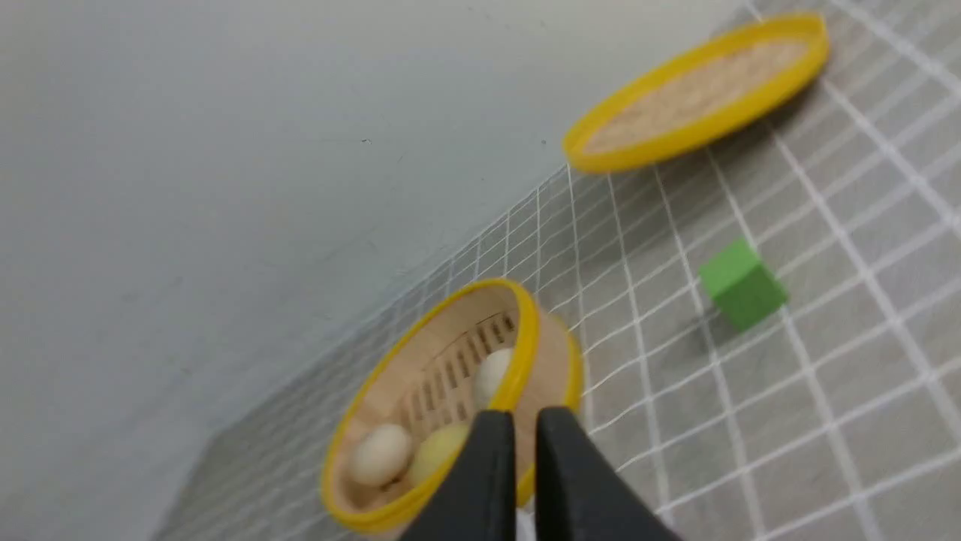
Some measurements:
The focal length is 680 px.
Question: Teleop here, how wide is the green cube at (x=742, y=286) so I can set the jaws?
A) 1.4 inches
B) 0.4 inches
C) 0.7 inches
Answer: A) 1.4 inches

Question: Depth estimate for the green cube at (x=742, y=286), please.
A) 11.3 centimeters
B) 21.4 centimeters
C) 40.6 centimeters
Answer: C) 40.6 centimeters

